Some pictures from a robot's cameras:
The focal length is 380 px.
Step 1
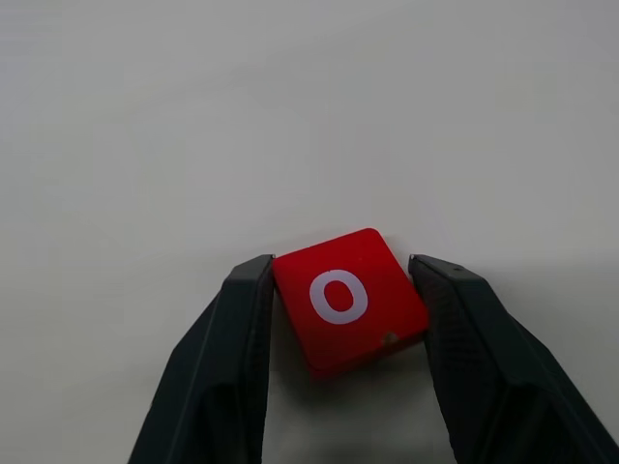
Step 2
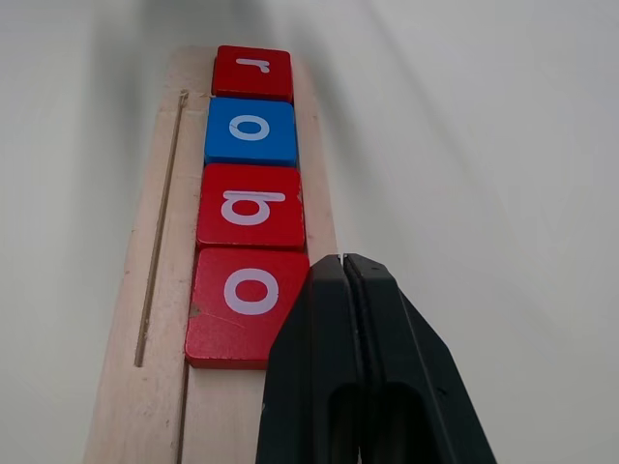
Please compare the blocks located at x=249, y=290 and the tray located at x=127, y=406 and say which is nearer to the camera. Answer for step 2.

The tray is closest.

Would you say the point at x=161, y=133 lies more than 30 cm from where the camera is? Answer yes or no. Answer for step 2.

no

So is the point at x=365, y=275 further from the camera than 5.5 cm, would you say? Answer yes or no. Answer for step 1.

yes

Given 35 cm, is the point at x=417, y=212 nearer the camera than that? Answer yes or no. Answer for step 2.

yes

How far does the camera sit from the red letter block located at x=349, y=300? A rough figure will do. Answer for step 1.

The depth is 9 cm.

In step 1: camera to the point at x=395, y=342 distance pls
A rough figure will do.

Roughly 9 cm from the viewpoint.

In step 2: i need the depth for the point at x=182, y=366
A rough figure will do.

9 cm from the camera.

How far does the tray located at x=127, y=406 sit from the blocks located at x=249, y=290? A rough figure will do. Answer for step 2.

It comes to 4 cm.

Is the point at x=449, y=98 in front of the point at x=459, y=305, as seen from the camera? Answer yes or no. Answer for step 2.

no

